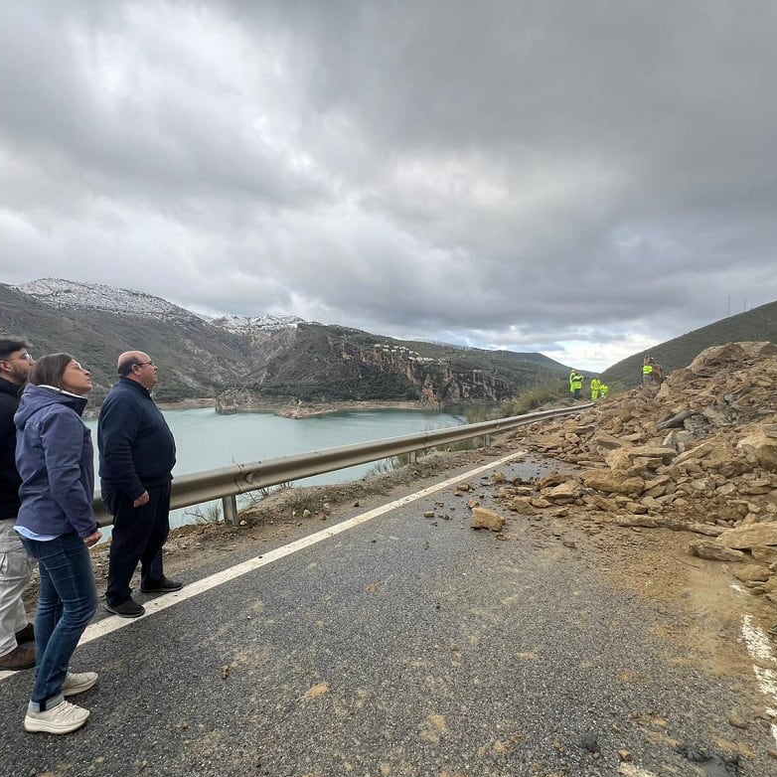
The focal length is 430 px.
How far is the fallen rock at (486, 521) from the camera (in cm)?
416.2
